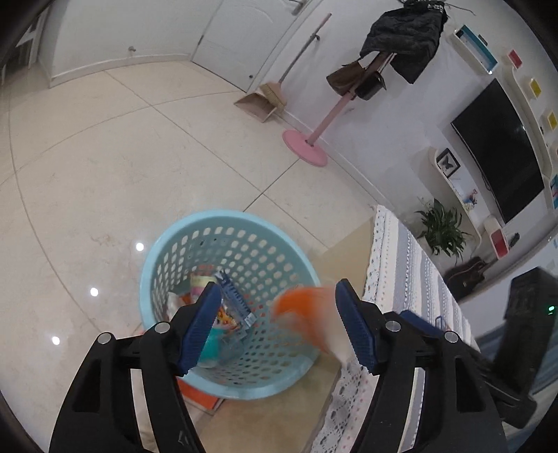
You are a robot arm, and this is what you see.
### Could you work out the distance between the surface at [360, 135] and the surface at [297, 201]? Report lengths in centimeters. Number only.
85.4

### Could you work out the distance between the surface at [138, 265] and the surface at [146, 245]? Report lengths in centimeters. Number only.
6.8

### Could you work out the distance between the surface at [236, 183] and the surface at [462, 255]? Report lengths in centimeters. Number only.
211.3

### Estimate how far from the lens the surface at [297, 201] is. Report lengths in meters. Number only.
1.037

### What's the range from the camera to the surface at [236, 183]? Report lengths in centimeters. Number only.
88.0

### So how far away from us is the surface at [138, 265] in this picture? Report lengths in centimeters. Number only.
49.6

